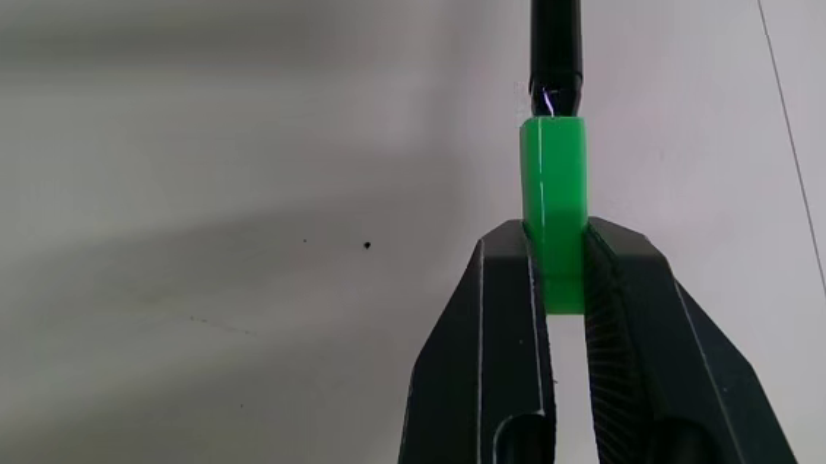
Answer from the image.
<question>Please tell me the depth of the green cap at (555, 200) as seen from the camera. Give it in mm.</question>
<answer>About 98mm</answer>
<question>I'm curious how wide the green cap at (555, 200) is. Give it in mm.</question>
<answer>About 11mm</answer>
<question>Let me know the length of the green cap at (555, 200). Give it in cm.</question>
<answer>About 3.4cm</answer>
